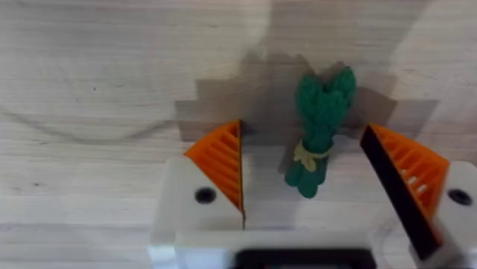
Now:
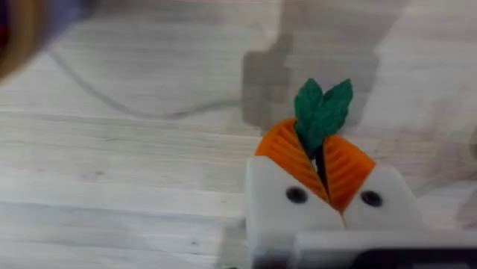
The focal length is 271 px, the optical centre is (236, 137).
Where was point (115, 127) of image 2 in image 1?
[49, 124]
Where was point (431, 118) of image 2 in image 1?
out of view
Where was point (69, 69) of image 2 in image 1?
out of view
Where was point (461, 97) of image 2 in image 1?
out of view
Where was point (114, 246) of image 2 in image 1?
[72, 266]
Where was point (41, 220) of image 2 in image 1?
out of view
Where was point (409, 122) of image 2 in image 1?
[455, 109]
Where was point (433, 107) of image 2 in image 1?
out of view
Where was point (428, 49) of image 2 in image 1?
out of view
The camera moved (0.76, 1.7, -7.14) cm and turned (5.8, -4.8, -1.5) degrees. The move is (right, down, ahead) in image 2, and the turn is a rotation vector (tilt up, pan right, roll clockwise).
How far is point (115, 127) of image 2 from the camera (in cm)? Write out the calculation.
Match in image 1: (49, 124)
Lens distortion: small
Corrected for the turn = (49, 124) rotated by (-5.8, 4.8, 1.5) degrees = (81, 147)
Disparity in x = 81 − 115 = -34 px
Pixels from centre = 81 − 236 = -155 px
Depth = (focal length × move right − pixels from centre × move ahead) / disparity = (271 × 0.76 − (-155) × (-7.14)) / (-34) = (205.96 − 1106.7) / (-34) = -900.74 / (-34) = 26.5 cm
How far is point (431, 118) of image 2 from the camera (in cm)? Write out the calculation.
Match in image 1: out of view, so can't triangulate
Depth by eye ≈ 23.8 cm
